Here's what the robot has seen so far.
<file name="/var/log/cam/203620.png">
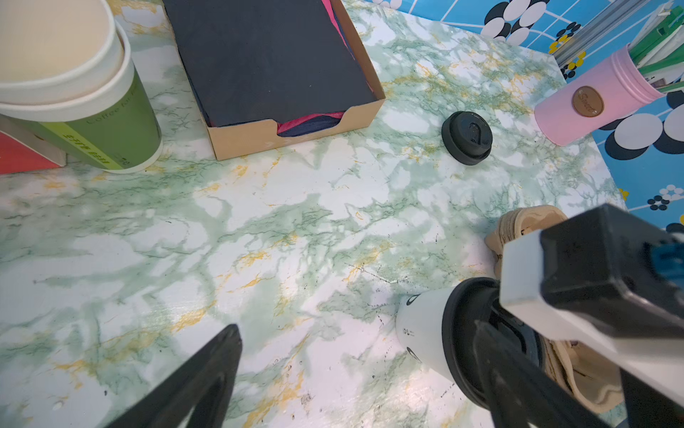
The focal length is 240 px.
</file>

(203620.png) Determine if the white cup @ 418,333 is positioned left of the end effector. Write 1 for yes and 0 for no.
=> 0
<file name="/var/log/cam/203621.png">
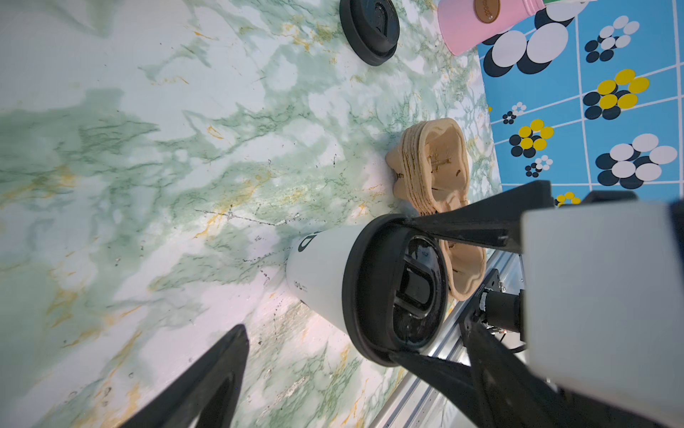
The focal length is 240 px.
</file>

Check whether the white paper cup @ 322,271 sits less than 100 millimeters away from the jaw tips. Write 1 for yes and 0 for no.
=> 1
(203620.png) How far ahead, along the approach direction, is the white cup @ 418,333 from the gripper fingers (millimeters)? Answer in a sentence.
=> In the gripper's forward direction, the gap from the tips to the white cup @ 418,333 measures 90 millimeters.
